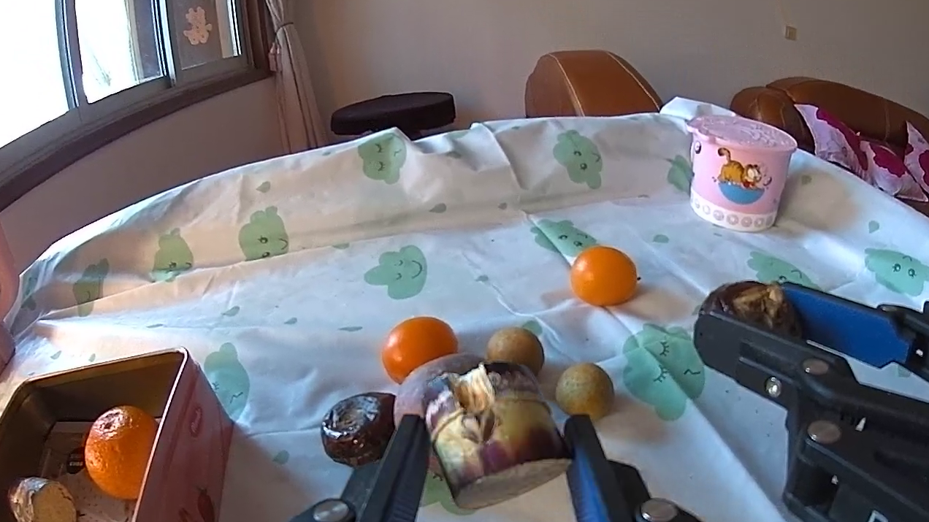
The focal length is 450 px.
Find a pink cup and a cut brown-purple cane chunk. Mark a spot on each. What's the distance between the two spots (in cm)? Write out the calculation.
Pink cup: pixel (740, 155), depth ≈ 30.3 cm
Cut brown-purple cane chunk: pixel (497, 442), depth ≈ 9.7 cm
Gap in the image plane ≈ 25.1 cm
Depth gap = 30.3 − 9.7 = 20.6 cm
Total distance = √(gap in the image plane² + depth gap²) = √(25.1² + 20.6²) = 32.5 cm
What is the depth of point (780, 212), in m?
0.36
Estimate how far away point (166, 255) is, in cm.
31.1
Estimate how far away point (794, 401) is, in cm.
8.8
